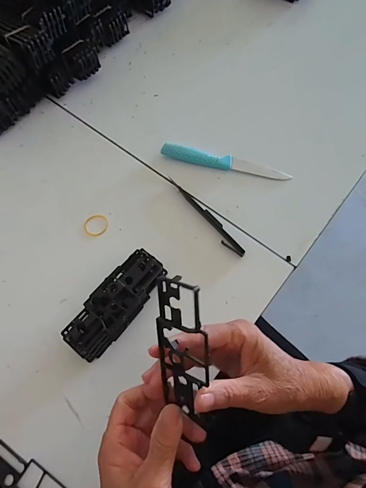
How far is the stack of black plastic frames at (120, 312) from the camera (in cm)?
35.3
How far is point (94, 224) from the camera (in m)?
0.411
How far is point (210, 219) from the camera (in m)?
0.405
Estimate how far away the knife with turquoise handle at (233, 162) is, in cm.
44.1
